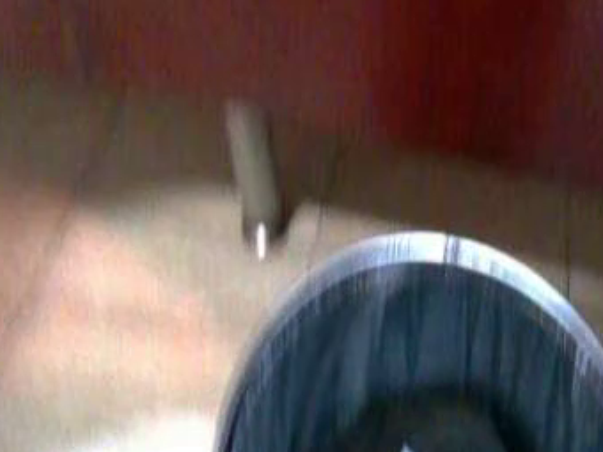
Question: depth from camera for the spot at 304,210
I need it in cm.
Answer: About 73.6cm

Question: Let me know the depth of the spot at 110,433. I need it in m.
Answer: About 0.618m

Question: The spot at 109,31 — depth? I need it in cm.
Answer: About 53.3cm

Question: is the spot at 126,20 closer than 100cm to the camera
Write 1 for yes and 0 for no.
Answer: 1

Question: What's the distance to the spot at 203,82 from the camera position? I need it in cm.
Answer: About 53.9cm

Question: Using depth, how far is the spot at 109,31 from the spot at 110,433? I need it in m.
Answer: About 0.300m

